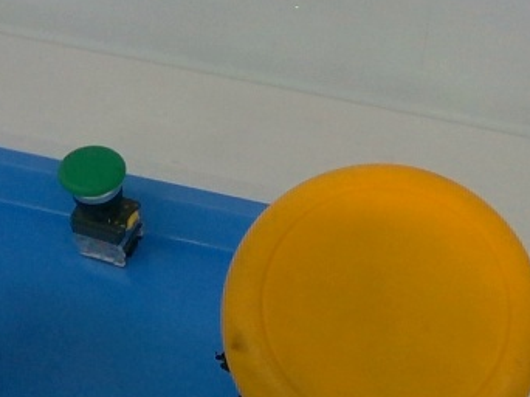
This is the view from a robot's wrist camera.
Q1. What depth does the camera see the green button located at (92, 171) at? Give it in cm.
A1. 34.7

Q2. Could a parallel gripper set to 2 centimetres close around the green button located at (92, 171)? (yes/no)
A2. No.

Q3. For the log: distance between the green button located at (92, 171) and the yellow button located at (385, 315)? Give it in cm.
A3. 30.9

